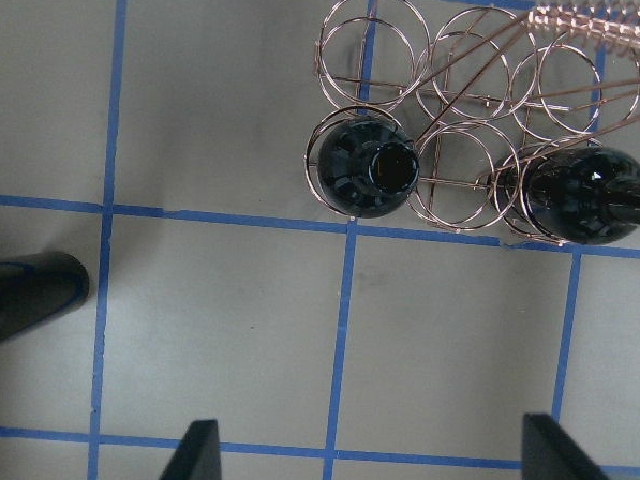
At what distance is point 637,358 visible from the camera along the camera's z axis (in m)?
0.522

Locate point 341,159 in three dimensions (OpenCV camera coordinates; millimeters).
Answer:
(14, -54, 330)

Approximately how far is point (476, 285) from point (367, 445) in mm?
205

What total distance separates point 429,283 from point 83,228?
35.4 cm

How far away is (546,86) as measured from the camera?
1.634 ft

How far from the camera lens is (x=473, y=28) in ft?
1.612

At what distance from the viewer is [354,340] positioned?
0.514 metres

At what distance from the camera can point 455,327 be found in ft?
1.690

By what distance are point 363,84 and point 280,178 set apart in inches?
4.94

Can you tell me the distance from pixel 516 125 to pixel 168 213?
36.2 centimetres

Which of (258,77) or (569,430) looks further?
(569,430)

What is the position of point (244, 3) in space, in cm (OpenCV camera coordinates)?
(-7.3, -23.0, 48.5)

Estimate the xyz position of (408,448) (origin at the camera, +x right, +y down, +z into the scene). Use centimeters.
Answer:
(9.5, 22.2, 52.5)

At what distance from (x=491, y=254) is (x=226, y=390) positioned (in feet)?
1.013

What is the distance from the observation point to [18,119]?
49.0cm

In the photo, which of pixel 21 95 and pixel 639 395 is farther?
pixel 639 395

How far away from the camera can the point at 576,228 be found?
349 millimetres

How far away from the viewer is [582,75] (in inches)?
19.57

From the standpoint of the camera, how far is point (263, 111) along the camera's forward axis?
1.620 ft

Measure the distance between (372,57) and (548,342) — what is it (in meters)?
0.348
